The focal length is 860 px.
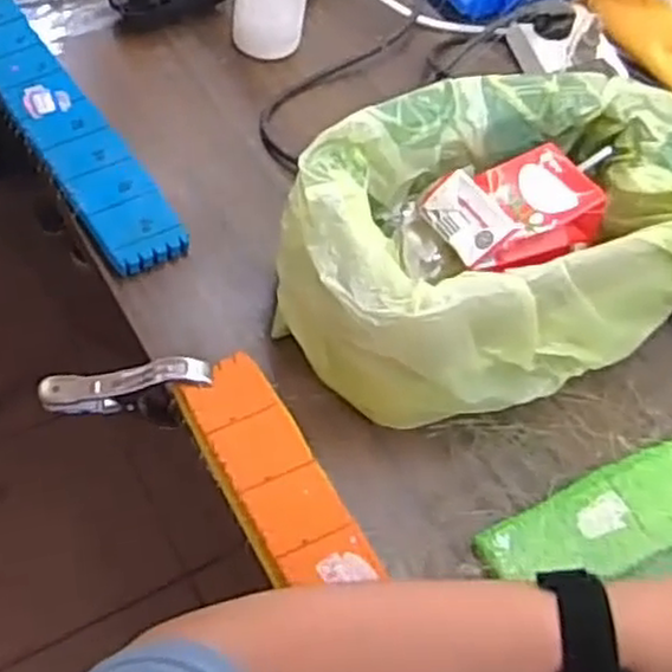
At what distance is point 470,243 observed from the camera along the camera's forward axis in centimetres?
57.4

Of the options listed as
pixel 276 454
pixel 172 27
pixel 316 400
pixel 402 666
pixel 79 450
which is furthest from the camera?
pixel 79 450

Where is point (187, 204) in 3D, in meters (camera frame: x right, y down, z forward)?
(-0.118, -0.104, 0.662)

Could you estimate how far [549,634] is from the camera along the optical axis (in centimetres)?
36.9

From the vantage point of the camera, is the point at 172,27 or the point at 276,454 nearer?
the point at 276,454

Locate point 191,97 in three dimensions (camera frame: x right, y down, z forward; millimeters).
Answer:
(-126, -206, 725)

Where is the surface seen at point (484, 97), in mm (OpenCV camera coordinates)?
(100, -165, 604)

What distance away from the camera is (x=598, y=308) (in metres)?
0.57

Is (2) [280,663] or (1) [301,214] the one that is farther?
(1) [301,214]

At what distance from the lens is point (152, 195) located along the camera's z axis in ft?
2.09

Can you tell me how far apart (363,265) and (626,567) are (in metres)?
0.23

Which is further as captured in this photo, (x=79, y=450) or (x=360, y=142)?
(x=79, y=450)

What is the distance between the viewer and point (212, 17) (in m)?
0.79

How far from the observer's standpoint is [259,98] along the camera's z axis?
2.412ft

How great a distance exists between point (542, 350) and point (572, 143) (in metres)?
0.18

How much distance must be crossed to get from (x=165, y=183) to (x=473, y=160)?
0.24 meters

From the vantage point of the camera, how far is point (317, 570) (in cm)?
48.8

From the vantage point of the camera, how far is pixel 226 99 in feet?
2.39

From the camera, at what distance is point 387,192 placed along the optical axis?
0.58 meters

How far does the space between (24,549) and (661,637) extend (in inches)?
38.53

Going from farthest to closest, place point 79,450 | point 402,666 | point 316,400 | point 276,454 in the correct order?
point 79,450, point 316,400, point 276,454, point 402,666

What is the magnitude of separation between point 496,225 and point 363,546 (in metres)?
0.22
